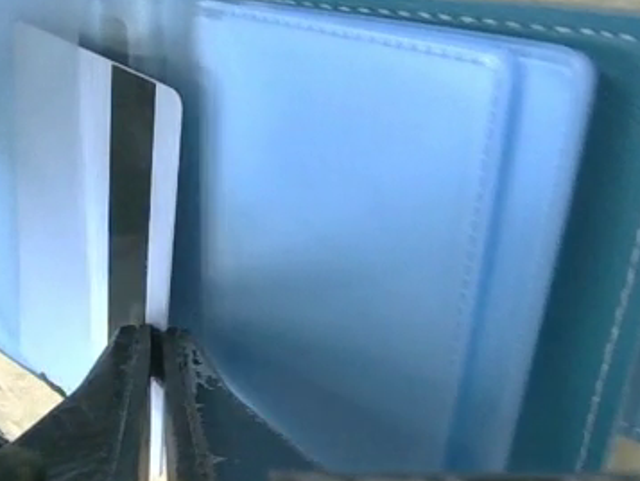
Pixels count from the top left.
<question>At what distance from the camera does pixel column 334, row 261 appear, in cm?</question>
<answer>13.2 cm</answer>
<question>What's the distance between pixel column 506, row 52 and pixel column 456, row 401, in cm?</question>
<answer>5.3 cm</answer>
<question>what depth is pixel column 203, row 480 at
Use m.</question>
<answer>0.075 m</answer>
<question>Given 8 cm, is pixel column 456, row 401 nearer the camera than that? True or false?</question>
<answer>false</answer>
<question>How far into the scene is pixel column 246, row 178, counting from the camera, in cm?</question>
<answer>13.5 cm</answer>
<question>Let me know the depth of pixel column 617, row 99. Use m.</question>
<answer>0.109 m</answer>
